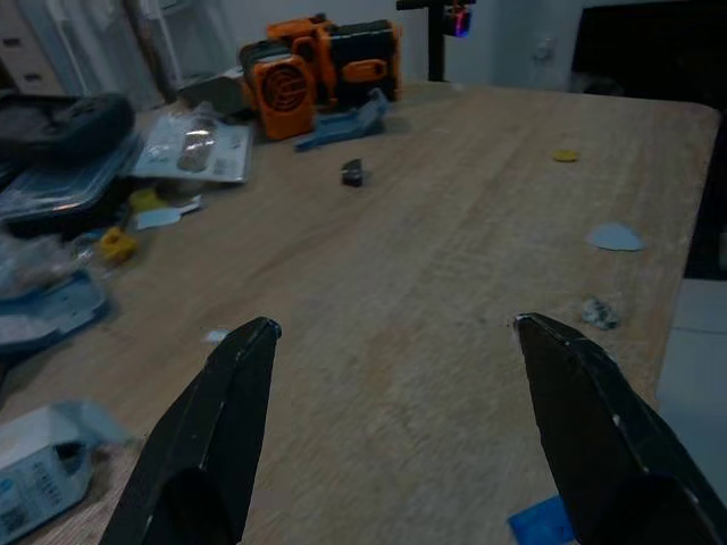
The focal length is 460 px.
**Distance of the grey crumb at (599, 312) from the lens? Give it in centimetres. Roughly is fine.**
The range from the camera to the grey crumb at (599, 312) is 28cm.

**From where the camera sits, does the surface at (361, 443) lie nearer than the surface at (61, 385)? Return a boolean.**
true

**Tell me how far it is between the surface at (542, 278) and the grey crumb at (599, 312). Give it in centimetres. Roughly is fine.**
A straight line from the surface at (542, 278) to the grey crumb at (599, 312) would be 4cm long.

